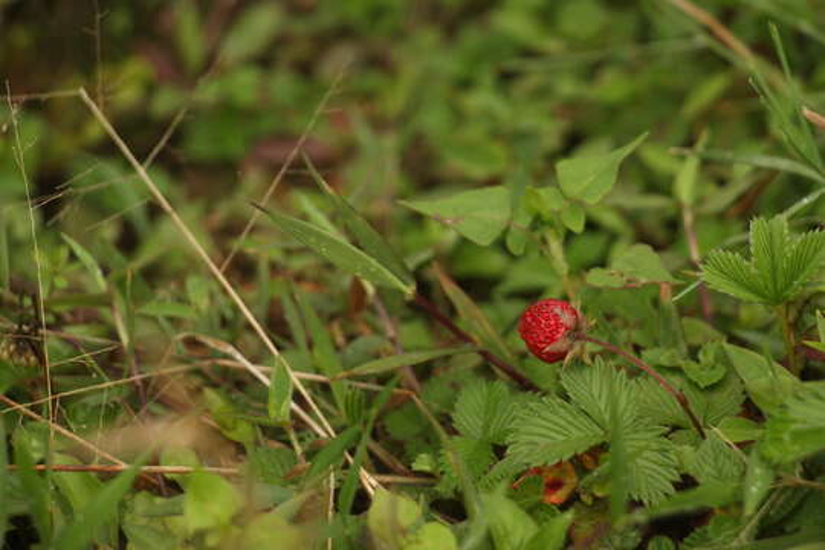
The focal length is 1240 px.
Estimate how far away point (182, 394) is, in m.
0.27
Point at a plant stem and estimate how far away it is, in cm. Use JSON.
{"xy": [654, 375], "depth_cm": 23.6}
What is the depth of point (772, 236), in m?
0.23
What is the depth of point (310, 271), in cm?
31.9
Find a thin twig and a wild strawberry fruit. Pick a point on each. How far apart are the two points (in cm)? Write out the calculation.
Thin twig: pixel (211, 268), depth ≈ 25.7 cm
Wild strawberry fruit: pixel (549, 329), depth ≈ 23.2 cm
Difference in the image plane ≈ 6.9 cm
Depth difference = 25.7 - 23.2 = 2.5 cm
Distance = sqrt(difference in the image plane^2 + depth difference^2) = sqrt(6.9^2 + 2.5^2) = 7.3 cm
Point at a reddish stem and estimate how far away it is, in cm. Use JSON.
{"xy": [471, 339], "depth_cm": 26.9}
